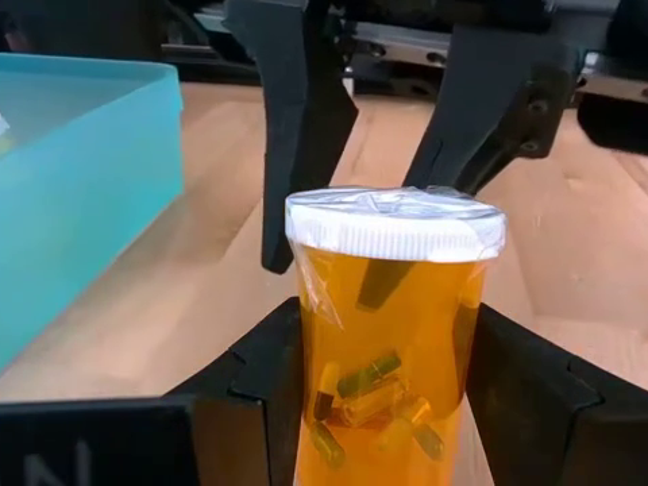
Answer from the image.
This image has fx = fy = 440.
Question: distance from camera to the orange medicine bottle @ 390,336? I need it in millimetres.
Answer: Measured from the camera, the orange medicine bottle @ 390,336 is 81 mm away.

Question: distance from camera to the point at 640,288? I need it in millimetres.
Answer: Measured from the camera, the point at 640,288 is 197 mm away.

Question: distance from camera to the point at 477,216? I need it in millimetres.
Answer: Measured from the camera, the point at 477,216 is 78 mm away.

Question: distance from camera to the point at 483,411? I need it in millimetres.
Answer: Measured from the camera, the point at 483,411 is 87 mm away.

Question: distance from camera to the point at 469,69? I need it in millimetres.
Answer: Measured from the camera, the point at 469,69 is 111 mm away.

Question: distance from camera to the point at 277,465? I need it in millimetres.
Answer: Measured from the camera, the point at 277,465 is 74 mm away.

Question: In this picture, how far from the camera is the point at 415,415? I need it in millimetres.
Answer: From where the picture was taken, the point at 415,415 is about 86 mm away.

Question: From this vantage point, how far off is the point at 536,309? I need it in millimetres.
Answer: The point at 536,309 has a depth from the camera of 183 mm.

